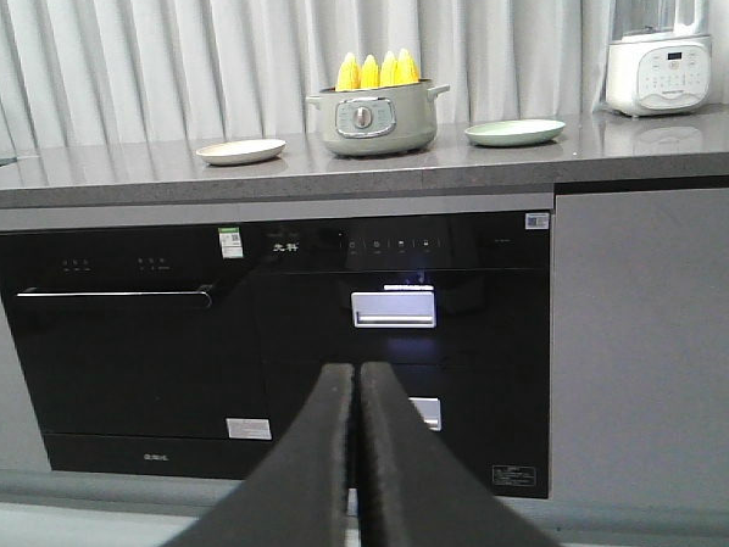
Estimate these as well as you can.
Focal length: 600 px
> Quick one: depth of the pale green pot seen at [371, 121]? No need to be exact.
About 1.24 m
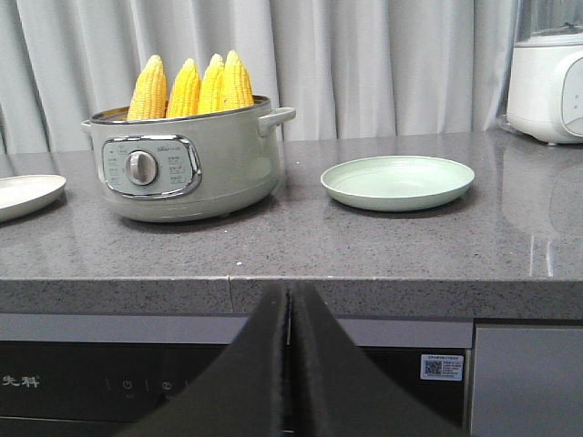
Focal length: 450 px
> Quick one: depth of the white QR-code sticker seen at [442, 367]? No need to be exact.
About 0.45 m
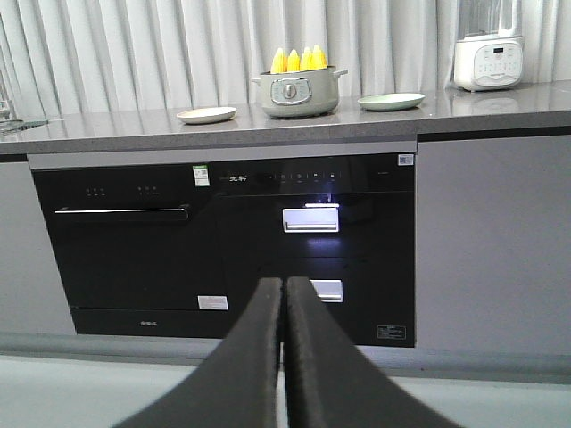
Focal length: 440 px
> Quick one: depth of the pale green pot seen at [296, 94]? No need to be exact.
About 1.26 m
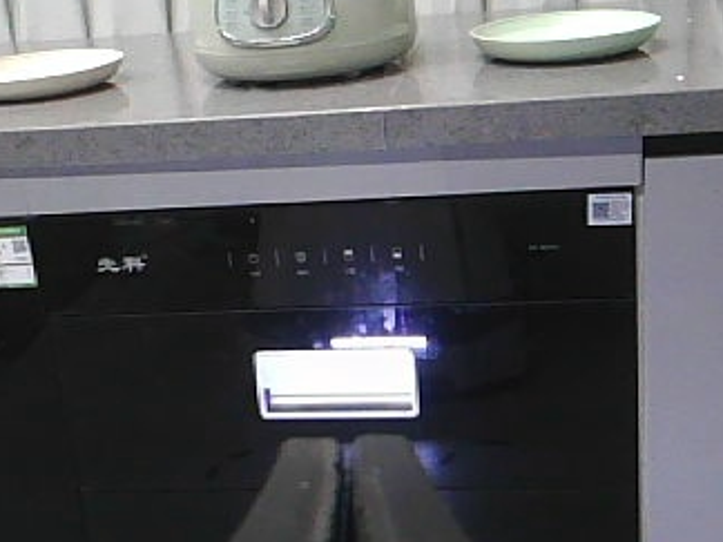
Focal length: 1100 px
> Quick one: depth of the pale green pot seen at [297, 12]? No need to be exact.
About 1.07 m
